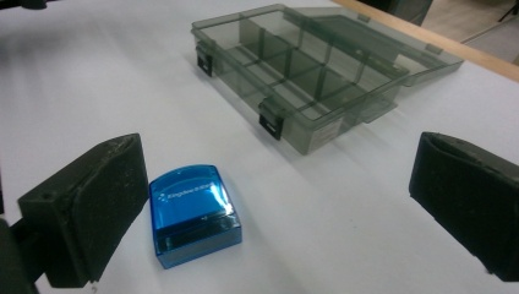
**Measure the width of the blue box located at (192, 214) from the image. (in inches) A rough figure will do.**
Looks like 2 inches.

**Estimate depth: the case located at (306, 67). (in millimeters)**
268 millimeters.

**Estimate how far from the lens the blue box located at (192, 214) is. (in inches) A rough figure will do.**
Estimated at 6 inches.

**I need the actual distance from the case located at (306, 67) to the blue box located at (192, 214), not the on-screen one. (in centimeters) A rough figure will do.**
Looks like 18 centimeters.

